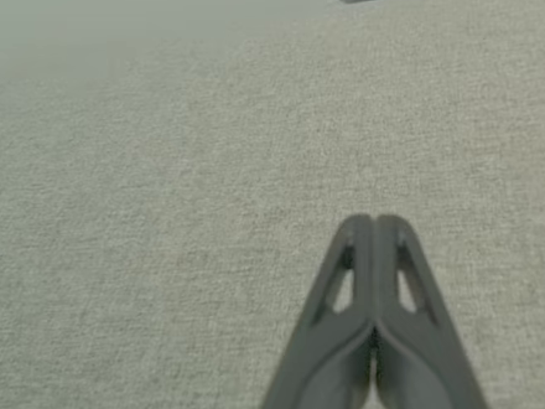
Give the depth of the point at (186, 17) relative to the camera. approx. 72.9 cm
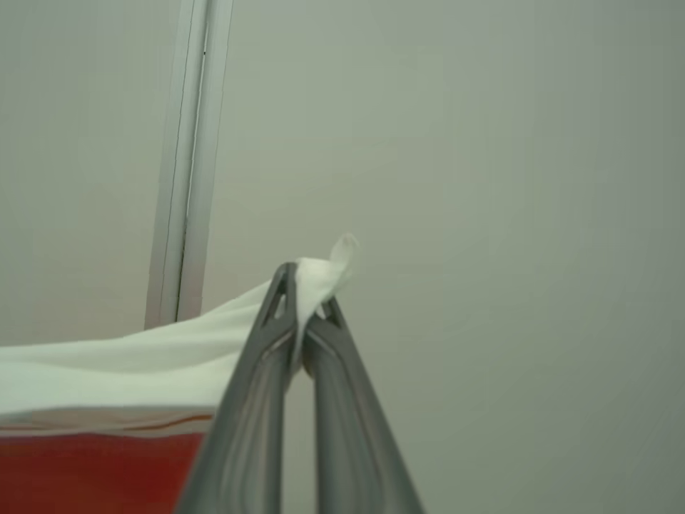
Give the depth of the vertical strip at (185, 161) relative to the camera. approx. 45.3 cm
